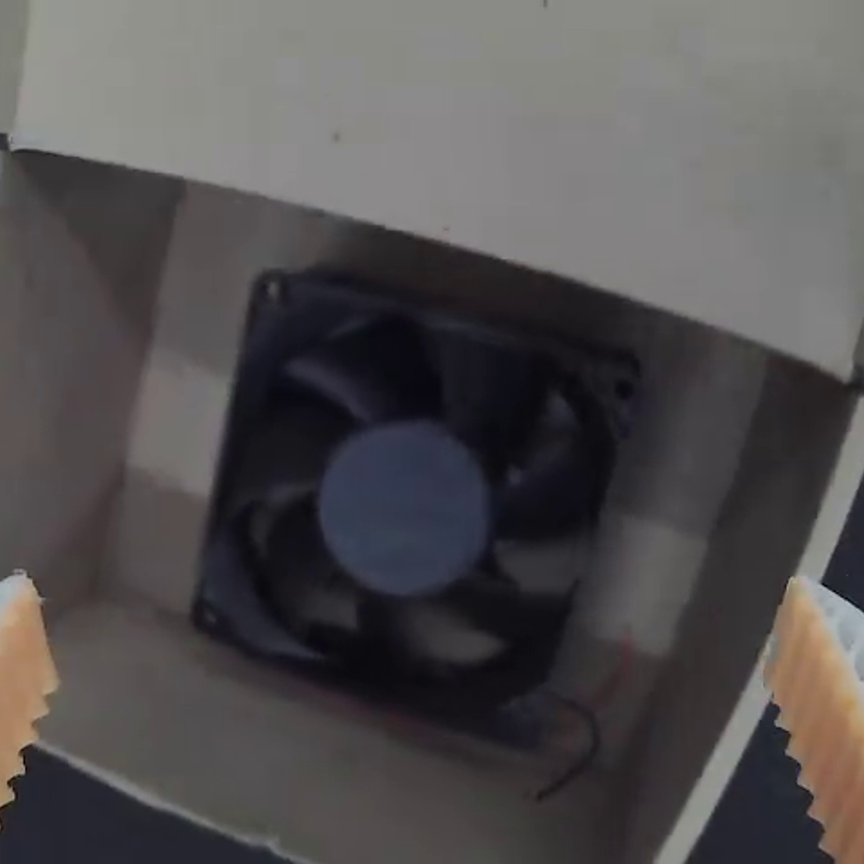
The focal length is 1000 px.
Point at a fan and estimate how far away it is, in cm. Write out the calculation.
Position in the image: (418, 458)
Edge pixels: (225, 453), (580, 547)
Apparent span = √((580 - 225)² + (547 - 453)²) = 367 px
True span ≈ 9.2 cm
Depth = focal length · true span / apparent span = 1000 · 9.2 / 367 = 25.1 cm
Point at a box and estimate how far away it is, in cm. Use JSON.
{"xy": [692, 161], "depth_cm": 14.7}
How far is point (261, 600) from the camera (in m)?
0.26
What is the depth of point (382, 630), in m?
0.25
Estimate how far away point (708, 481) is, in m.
0.25
